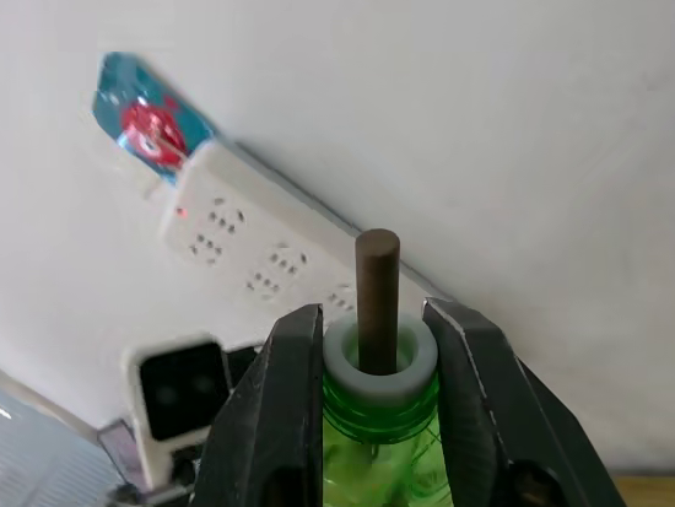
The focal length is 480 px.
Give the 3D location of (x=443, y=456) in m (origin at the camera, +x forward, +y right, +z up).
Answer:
(0.091, 0.020, -0.039)

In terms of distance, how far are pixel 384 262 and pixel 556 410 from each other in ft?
0.109

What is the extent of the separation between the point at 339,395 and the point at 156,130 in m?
0.277

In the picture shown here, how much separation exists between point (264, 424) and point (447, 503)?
5.3cm

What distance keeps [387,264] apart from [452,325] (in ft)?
0.053

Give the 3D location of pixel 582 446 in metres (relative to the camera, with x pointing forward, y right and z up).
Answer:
(0.063, 0.033, -0.026)

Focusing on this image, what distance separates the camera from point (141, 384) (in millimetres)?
215

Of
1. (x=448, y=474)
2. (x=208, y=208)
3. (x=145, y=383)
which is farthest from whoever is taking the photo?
(x=208, y=208)

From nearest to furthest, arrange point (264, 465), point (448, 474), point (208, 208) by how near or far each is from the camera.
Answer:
point (264, 465) → point (448, 474) → point (208, 208)

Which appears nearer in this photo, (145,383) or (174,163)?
(145,383)

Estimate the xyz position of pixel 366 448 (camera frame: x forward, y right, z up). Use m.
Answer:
(0.088, 0.005, -0.036)

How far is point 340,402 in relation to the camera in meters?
0.085

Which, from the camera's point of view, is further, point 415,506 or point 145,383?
point 145,383

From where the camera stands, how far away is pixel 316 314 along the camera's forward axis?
0.296 feet

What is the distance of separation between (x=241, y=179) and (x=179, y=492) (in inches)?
6.74

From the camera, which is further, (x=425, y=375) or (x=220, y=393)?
(x=220, y=393)

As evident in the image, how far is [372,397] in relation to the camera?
0.267 feet

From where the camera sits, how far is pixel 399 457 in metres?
0.089

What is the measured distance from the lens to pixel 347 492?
93mm

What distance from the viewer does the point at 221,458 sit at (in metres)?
0.060

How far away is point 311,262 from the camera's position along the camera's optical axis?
0.306 m

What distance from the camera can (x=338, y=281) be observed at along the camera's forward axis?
12.21 inches
